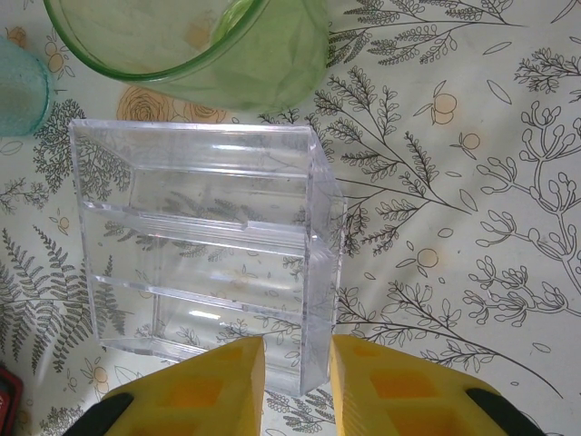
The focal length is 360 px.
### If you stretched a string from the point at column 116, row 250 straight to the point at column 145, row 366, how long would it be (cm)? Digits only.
7.3

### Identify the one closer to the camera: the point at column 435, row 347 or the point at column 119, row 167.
point at column 435, row 347

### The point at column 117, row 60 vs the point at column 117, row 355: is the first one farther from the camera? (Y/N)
N.

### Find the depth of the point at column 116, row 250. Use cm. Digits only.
21.5

